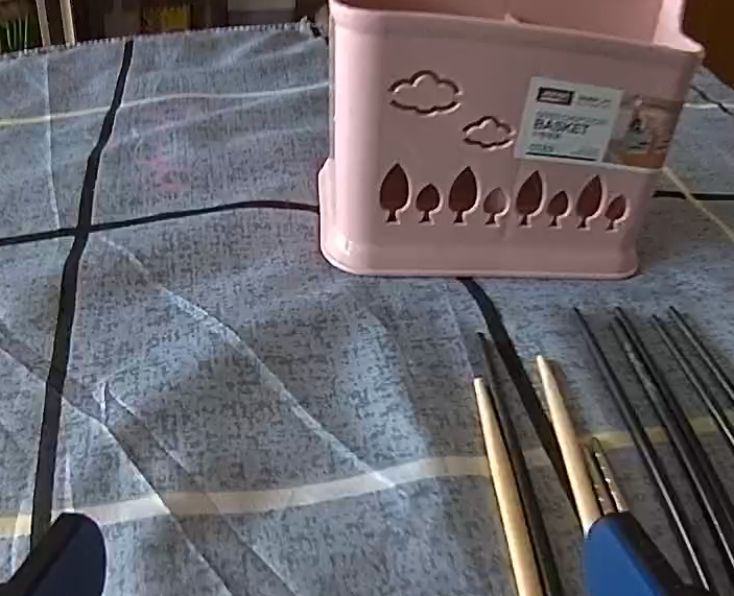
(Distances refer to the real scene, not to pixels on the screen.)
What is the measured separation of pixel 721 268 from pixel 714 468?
0.410ft

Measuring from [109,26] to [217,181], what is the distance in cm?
122.0

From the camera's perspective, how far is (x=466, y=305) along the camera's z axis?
249mm

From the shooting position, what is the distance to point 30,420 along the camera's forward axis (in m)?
0.19

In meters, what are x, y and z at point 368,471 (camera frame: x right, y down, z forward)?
(0.000, 0.051, 0.186)

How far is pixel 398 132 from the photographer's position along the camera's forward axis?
0.23 meters

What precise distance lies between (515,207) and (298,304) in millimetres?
95

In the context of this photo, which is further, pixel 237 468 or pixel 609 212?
pixel 609 212

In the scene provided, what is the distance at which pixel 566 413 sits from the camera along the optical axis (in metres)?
0.21

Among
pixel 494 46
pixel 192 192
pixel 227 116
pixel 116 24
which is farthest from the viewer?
pixel 116 24

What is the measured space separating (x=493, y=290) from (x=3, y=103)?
1.198ft

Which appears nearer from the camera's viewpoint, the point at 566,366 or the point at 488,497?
the point at 488,497

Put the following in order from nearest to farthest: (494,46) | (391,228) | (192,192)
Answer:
(494,46) → (391,228) → (192,192)

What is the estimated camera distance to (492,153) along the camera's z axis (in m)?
0.24

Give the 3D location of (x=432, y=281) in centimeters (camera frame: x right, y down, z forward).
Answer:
(2.7, -0.7, 26.5)

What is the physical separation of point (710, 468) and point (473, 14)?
0.19 meters

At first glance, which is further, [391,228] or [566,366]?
[391,228]

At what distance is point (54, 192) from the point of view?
296 millimetres

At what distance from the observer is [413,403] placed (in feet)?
0.67

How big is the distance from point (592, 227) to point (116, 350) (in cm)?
19.8

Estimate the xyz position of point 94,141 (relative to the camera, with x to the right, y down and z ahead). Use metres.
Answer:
(-0.156, -0.093, 0.342)

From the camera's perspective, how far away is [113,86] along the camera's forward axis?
41.3 cm

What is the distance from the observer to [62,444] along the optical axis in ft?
0.60
